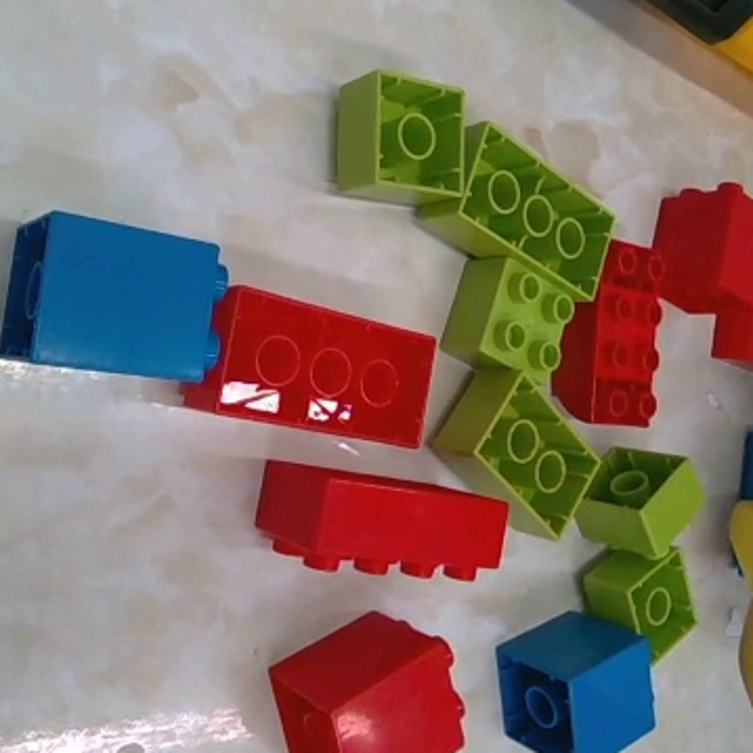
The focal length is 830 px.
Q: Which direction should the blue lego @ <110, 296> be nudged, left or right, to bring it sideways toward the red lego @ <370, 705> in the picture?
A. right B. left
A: A.
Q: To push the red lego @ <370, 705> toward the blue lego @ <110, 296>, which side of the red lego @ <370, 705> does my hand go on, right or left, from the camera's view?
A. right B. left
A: A.
